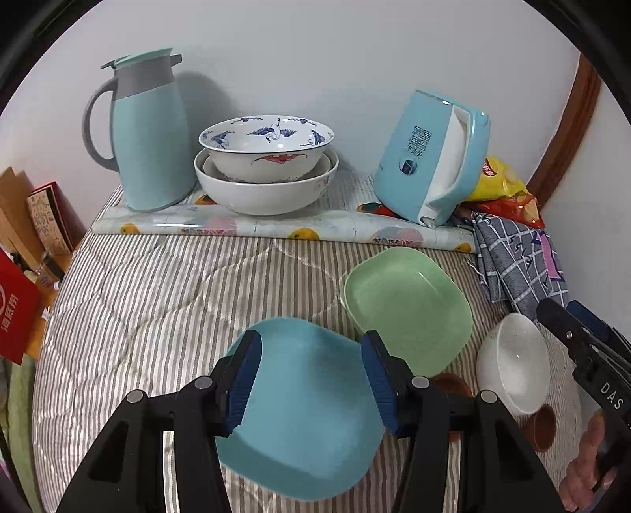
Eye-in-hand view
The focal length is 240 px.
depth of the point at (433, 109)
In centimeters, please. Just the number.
23.5
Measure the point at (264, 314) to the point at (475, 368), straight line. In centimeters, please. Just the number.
25.9
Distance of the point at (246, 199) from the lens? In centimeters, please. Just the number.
25.1
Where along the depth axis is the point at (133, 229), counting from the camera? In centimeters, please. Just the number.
26.5
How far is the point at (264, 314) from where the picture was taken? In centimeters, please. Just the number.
24.2
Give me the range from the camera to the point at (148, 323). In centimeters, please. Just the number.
21.5
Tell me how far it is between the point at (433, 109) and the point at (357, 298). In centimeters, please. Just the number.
26.8
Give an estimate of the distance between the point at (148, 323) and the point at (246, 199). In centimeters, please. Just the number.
17.5
